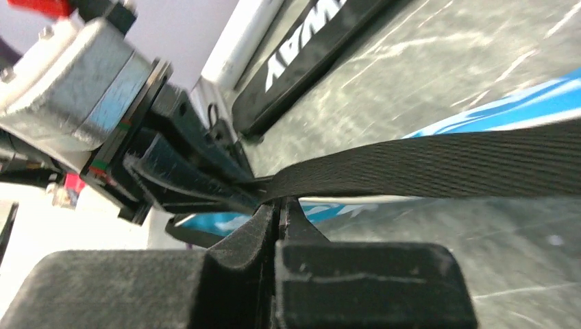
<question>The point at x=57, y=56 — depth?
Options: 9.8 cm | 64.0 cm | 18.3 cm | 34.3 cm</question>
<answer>9.8 cm</answer>
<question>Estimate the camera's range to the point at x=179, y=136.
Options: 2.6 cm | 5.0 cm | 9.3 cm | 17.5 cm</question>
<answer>17.5 cm</answer>
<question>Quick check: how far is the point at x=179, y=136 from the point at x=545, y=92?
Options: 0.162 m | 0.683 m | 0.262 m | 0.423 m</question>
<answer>0.262 m</answer>
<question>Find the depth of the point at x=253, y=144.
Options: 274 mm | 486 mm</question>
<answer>486 mm</answer>
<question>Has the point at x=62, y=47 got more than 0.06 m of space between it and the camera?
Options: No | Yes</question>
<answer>Yes</answer>
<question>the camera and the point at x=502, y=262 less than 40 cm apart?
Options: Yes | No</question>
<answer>Yes</answer>
